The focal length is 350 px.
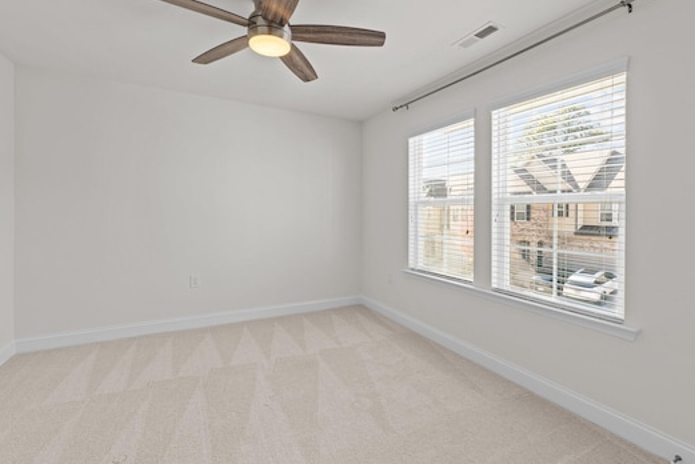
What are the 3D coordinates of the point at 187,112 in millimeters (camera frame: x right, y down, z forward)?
(-1677, -1273, 3759)

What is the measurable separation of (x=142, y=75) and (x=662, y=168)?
400 cm

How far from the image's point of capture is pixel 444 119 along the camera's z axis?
10.5 feet

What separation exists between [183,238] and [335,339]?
6.34 feet

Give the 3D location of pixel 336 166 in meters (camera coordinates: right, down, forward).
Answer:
(-0.12, -0.88, 4.58)

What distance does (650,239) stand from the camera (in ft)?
5.77

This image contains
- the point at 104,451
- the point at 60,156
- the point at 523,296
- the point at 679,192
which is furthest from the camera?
the point at 60,156

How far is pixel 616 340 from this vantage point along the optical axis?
192 cm

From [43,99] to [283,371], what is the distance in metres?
3.21

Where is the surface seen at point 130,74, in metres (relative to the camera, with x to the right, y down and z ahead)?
(-1.96, -1.45, 3.25)

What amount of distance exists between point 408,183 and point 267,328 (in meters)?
2.20

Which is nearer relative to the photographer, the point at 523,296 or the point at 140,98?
the point at 523,296

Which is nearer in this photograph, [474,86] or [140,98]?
[474,86]

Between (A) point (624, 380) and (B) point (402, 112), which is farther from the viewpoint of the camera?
(B) point (402, 112)

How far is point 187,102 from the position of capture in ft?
12.3

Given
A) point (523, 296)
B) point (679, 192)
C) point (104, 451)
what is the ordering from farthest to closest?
1. point (523, 296)
2. point (104, 451)
3. point (679, 192)

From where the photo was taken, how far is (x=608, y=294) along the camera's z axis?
6.53ft

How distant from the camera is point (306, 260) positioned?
4475 mm

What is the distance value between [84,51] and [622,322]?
13.7 ft

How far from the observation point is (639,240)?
180 cm

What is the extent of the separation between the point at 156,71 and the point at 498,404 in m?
3.80

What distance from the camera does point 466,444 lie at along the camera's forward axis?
6.24 ft

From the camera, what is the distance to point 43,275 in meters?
3.35
